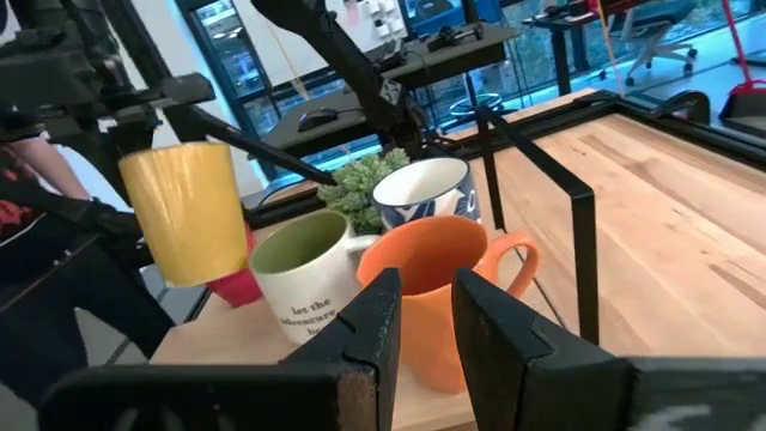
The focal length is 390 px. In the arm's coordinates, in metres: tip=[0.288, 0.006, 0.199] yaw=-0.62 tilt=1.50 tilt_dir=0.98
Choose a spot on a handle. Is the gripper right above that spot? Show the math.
Handle: at (515, 240)
Spot straight below the gripper: below the picture
Offset right in the picture: about 0.049 m
Offset up in the picture: about 0.132 m
Picture right, in the arm's axes = (cos(yaw), sin(yaw)) = (cos(-0.62), sin(-0.62)) = (0.814, -0.581)
Picture up, in the arm's axes = (-sin(yaw), cos(yaw)) = (0.581, 0.814)
Move = offset right * picture right + offset up * picture up = 0.049 * (0.814, -0.581) + 0.132 * (0.581, 0.814) = (0.117, 0.079) m
Target = tip + move = (0.288, 0.006) + (0.117, 0.079) = (0.405, 0.085) m
Distance to move = sqrt(0.117^2 + 0.079^2) = 0.141 m
Lined up (within 0.02 m)? 0.141 >= 0.02, so no
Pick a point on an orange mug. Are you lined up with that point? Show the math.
Orange mug: at (439, 244)
Spot straight below the gripper: below the picture
Offset right in the picture: about 0.000 m
Offset up in the picture: about 0.157 m
Picture right, in the arm's axes = (cos(yaw), sin(yaw)) = (cos(-0.62), sin(-0.62)) = (0.814, -0.581)
Picture up, in the arm's axes = (-sin(yaw), cos(yaw)) = (0.581, 0.814)
Move = offset right * picture right + offset up * picture up = 0.000 * (0.814, -0.581) + 0.157 * (0.581, 0.814) = (0.091, 0.128) m
Target = tip + move = (0.288, 0.006) + (0.091, 0.128) = (0.379, 0.134) m
Distance to move = sqrt(0.091^2 + 0.128^2) = 0.157 m
Lined up (within 0.02 m)? 0.157 >= 0.02, so no
